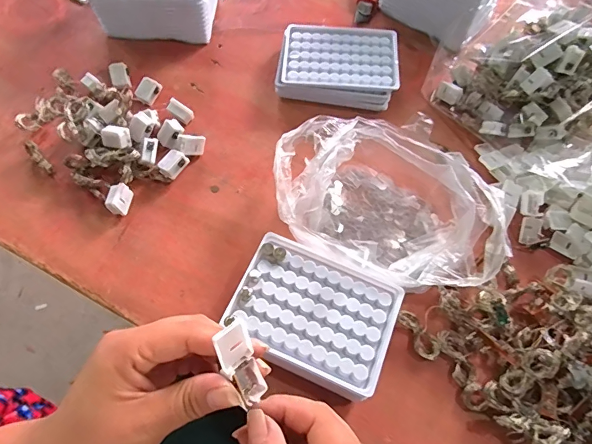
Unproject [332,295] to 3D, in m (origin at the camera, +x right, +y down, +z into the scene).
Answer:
(0.031, 0.062, 0.349)

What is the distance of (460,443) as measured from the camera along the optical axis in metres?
0.333

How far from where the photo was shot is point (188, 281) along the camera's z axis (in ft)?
1.234

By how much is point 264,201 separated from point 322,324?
14.2 cm

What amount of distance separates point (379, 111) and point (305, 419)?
1.168 ft

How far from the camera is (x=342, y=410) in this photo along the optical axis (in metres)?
0.338

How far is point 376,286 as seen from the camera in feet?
1.171

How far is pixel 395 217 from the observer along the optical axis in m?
0.419

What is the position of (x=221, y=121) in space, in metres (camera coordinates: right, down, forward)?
(-0.083, -0.112, 0.462)

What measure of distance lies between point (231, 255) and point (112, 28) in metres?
0.329

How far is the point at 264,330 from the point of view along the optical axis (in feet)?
1.086

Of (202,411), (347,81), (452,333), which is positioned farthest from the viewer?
(347,81)

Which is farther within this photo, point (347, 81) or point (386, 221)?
point (347, 81)

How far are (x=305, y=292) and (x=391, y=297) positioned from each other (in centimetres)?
7.3

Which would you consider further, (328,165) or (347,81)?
(347,81)

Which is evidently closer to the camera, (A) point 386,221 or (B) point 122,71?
(A) point 386,221

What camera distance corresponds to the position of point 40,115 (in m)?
0.437

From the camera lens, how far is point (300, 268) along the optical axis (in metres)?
0.357

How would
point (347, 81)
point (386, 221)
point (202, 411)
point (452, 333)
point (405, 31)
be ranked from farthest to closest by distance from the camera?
1. point (405, 31)
2. point (347, 81)
3. point (386, 221)
4. point (452, 333)
5. point (202, 411)

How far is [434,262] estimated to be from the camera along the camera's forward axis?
362 mm

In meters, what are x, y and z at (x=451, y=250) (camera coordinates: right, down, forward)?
(0.138, 0.025, 0.368)

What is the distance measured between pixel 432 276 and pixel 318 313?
0.103m

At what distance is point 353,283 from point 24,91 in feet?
1.380
